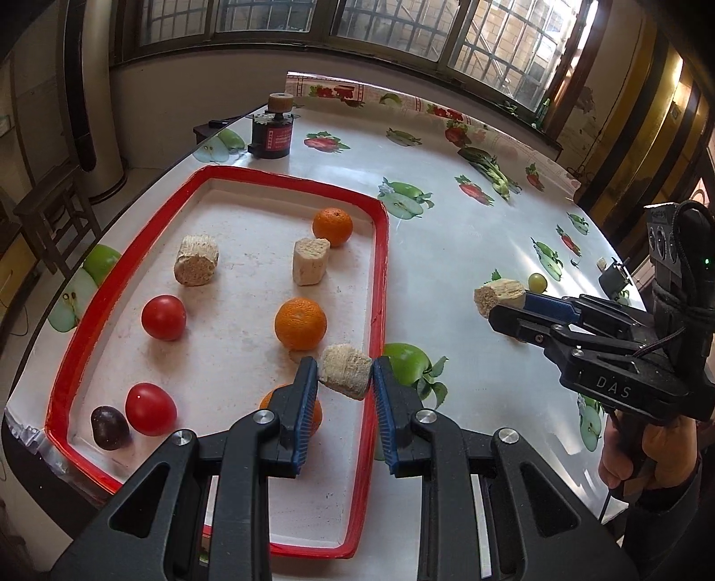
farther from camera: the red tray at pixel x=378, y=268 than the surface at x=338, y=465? Yes.
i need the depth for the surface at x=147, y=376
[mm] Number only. 147
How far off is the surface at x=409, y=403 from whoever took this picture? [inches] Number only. 3.4
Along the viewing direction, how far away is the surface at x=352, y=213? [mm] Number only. 286
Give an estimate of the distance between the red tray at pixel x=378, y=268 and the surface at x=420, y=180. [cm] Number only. 24.1
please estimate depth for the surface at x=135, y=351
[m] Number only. 0.154
